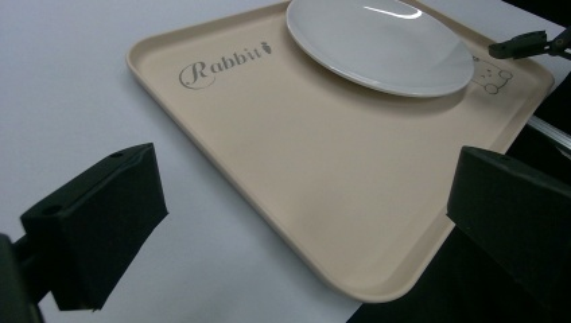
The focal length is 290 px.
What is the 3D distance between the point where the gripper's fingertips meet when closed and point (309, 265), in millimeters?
67

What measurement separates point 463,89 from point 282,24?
7.92 inches

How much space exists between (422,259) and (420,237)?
0.88 inches

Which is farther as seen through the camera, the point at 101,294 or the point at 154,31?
the point at 154,31

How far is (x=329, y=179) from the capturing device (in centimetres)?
20.5

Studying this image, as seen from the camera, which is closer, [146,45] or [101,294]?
[101,294]

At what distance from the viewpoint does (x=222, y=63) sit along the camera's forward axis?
26.2 centimetres

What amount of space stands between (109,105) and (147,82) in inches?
1.35

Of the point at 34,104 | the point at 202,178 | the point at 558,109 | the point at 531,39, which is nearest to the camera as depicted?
the point at 202,178

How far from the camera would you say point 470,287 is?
0.564ft

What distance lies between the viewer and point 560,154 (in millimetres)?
276

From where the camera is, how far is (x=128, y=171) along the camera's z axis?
7.5 centimetres

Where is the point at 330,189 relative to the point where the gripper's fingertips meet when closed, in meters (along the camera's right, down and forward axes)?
(0.021, 0.013, 0.088)

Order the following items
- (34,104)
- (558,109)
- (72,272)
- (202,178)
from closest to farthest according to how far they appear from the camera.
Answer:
(72,272), (202,178), (34,104), (558,109)

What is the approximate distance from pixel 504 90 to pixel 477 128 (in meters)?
0.086

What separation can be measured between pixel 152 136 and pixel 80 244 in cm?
16.2

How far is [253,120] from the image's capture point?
228mm

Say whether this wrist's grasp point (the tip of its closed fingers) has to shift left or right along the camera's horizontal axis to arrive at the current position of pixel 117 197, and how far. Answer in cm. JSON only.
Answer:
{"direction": "left", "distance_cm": 5.1}

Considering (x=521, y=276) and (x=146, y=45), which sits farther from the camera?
(x=146, y=45)

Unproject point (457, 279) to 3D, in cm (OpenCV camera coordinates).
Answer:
(10.4, 7.1, 17.3)

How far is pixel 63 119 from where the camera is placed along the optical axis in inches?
8.25

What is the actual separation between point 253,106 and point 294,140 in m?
0.045

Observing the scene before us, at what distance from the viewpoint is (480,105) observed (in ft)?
0.926

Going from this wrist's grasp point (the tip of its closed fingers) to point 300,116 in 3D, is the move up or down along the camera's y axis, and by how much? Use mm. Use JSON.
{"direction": "up", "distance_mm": 43}

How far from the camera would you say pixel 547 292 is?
0.211 ft

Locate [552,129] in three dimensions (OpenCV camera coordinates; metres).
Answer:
(0.268, -0.031, 0.289)

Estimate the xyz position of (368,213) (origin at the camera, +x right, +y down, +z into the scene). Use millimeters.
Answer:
(56, 35, 193)
